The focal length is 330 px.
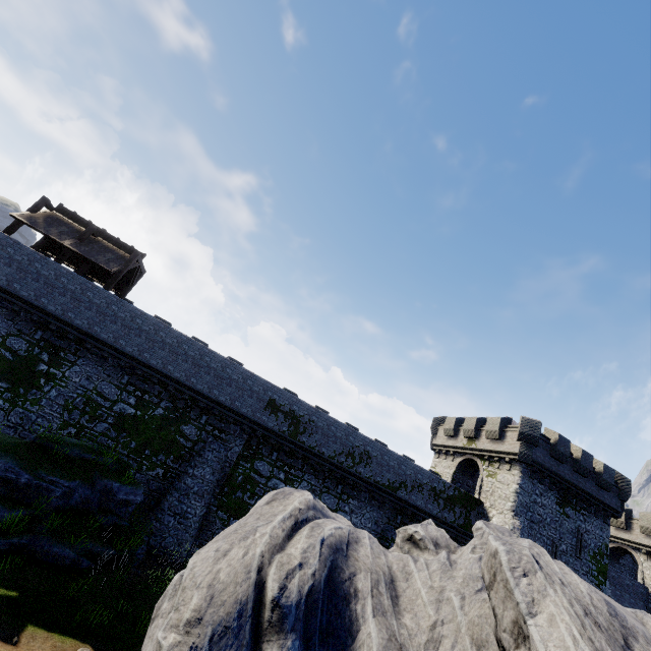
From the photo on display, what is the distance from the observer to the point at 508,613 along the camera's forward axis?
177 centimetres

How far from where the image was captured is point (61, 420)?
56.6 ft

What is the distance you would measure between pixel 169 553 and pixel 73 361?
37.4ft

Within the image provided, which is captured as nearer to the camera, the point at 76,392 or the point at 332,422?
the point at 76,392

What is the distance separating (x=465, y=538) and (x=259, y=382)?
1876 cm

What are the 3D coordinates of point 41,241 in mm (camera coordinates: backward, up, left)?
(-21812, 5624, 19052)

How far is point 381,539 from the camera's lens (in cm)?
2162

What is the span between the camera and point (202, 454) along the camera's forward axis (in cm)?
1888

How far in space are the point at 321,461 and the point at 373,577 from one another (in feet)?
65.3

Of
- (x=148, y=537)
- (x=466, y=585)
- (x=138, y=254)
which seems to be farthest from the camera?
(x=138, y=254)

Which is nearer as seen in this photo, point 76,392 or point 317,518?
point 317,518

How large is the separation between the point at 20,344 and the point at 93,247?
6838mm

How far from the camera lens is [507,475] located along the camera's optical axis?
24516mm

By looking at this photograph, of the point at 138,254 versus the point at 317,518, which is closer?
the point at 317,518

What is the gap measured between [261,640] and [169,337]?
20.0m

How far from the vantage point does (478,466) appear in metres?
29.1

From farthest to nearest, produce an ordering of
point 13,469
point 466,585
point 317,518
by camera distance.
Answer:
point 13,469 → point 317,518 → point 466,585

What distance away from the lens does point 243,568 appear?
7.29 ft

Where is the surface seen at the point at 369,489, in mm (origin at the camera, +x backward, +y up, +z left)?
(-22203, -11206, -3018)

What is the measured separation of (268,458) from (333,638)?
64.9ft

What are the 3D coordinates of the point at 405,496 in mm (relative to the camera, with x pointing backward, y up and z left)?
(-22688, -11946, -5566)

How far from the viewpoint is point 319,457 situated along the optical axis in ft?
69.8

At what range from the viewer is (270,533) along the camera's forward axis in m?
2.48
